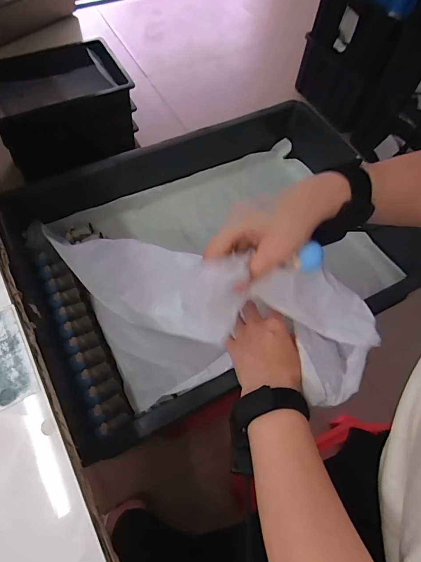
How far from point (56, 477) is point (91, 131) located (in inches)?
48.80

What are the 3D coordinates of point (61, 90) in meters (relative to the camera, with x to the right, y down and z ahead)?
(-0.518, -0.656, 1.161)

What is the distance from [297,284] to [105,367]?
0.310 metres

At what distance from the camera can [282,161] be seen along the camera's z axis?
28.87 inches

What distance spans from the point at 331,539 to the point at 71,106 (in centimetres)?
128.5

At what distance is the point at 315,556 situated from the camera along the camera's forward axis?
229mm

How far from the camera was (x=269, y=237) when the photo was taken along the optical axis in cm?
30.4

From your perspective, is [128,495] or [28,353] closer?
[28,353]

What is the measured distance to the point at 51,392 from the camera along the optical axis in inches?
10.60

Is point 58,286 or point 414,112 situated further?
point 414,112

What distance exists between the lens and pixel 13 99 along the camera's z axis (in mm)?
1116

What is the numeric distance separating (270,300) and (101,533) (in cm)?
23.0

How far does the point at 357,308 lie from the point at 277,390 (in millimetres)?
115

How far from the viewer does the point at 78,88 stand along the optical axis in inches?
45.32

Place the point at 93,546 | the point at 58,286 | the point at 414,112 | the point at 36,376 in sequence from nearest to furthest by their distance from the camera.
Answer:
the point at 93,546, the point at 36,376, the point at 58,286, the point at 414,112

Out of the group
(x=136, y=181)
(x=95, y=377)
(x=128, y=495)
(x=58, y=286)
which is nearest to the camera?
(x=95, y=377)

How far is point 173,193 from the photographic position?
67.5 centimetres

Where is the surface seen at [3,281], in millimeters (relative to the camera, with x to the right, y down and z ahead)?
(-184, 0, 297)

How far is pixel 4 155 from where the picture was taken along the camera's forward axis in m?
1.206

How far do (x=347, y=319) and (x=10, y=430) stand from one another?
307mm

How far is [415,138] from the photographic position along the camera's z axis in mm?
1271

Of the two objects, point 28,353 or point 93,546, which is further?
point 28,353

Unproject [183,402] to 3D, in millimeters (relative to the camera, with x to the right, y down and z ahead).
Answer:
(-33, 141, 405)
